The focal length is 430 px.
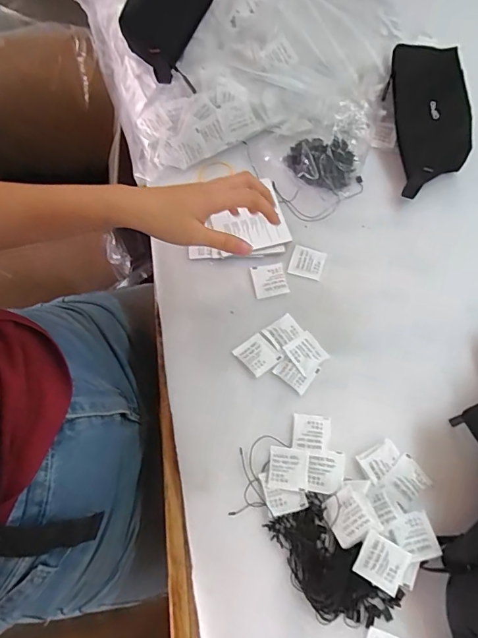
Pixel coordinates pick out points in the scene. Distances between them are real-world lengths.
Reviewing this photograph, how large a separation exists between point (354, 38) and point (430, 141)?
17.8 cm

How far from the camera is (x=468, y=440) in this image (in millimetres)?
452

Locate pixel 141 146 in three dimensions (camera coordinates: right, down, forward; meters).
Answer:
(-0.130, -0.230, 0.574)

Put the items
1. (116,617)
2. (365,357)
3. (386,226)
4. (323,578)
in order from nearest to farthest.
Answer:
(323,578) → (365,357) → (386,226) → (116,617)

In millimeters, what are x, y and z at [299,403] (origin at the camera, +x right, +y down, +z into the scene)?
(66, 91, 465)

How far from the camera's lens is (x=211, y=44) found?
0.575 metres

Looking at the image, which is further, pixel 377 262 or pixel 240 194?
pixel 377 262

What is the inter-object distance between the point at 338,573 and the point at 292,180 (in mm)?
457

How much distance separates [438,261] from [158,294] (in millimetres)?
340

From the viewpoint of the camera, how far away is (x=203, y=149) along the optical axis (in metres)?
0.567

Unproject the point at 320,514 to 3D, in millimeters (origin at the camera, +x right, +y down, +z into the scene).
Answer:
(81, 194, 427)

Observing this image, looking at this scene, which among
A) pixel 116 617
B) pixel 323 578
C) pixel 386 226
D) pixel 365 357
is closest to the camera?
pixel 323 578

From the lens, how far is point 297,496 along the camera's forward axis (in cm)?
42.9

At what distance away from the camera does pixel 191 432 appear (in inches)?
18.25

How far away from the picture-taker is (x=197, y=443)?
18.07 inches

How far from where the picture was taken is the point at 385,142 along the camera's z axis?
0.602 metres

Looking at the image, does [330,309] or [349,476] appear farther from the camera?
[330,309]

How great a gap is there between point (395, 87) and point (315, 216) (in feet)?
0.746

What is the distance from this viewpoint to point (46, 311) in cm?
51.8

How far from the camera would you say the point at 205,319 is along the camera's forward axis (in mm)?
502

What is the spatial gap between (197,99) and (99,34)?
0.764ft

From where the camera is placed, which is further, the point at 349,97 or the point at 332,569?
the point at 349,97

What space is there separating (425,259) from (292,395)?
0.774 feet
